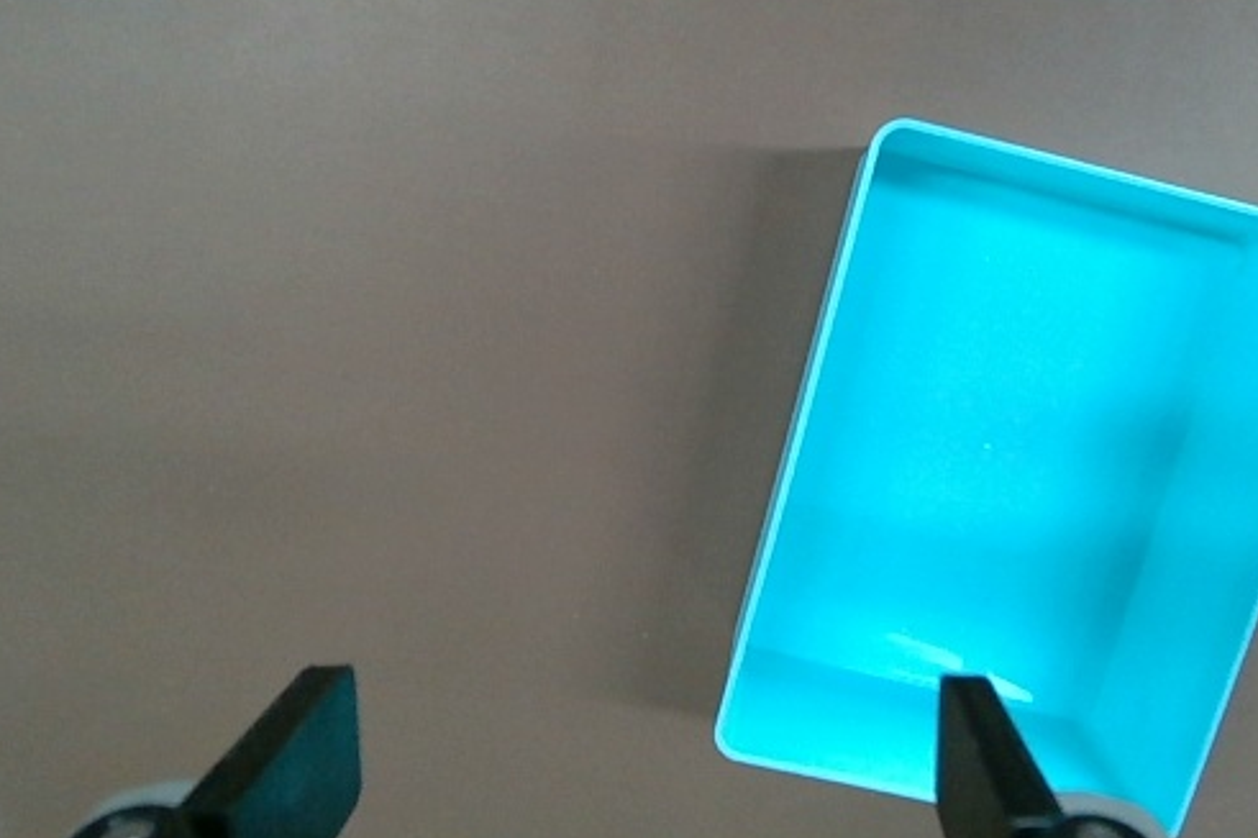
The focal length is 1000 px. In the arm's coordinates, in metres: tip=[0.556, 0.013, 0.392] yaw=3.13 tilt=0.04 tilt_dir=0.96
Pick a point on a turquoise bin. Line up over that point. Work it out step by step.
Turquoise bin: at (1077, 370)
Going straight down, the gripper lands at: (709, 337)
Gap right in the image ≈ 0.206 m
Gap up in the image ≈ -0.022 m
Image right, in the arm's axes = (cos(yaw), sin(yaw)) = (cos(3.13), sin(3.13)) = (-1.000, 0.012)
Image up, in the arm's axes = (-sin(yaw), cos(yaw)) = (-0.012, -1.000)
Move = gap right × image right + gap up × image up = 0.206 × (-1.000, 0.012) + (-0.022) × (-0.012, -1.000) = (-0.206, 0.024) m
Goal = tip + move = (0.556, 0.013) + (-0.206, 0.024) = (0.350, 0.037) m
Distance to move = √((-0.206)² + 0.024²) = 0.207 m
Lined up before the move (within 0.02 m)? 0.207 ≥ 0.02, so no
